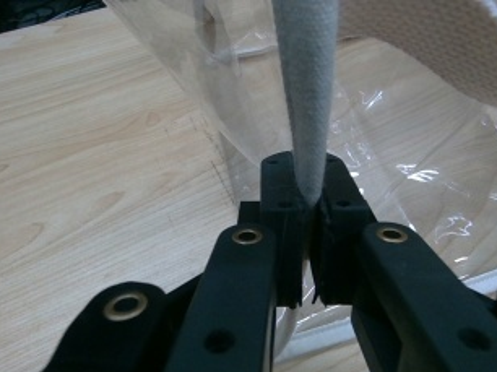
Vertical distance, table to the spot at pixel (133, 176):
0.000m
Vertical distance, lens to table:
0.187m
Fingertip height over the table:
0.100m
